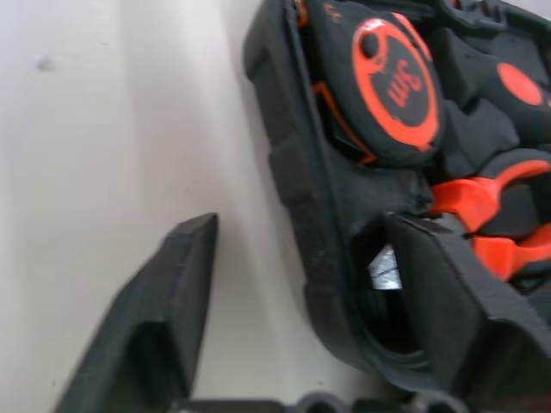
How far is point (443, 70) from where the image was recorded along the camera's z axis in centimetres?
14.5

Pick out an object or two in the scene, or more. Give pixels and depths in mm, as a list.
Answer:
- tape measure [396, 77]: 115 mm

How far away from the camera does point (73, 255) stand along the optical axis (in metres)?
0.087

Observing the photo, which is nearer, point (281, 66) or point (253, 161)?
point (281, 66)

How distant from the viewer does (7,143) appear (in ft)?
0.281

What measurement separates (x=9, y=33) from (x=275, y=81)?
0.074 meters

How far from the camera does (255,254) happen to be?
11.1 cm

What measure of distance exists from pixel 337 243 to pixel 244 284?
0.107 feet

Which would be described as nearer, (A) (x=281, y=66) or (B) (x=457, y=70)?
(A) (x=281, y=66)

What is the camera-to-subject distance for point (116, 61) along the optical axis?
104 millimetres

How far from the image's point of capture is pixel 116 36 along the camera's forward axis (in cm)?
10.6

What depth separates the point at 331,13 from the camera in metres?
0.105

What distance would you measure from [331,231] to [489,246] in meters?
0.075

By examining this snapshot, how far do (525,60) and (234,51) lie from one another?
169 mm

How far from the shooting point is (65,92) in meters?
0.095

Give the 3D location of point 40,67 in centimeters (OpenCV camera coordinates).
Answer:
(-6.6, -4.0, 9.3)

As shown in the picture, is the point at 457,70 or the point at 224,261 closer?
the point at 224,261

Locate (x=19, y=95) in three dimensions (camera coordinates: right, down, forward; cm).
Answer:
(-6.9, -3.0, 8.9)
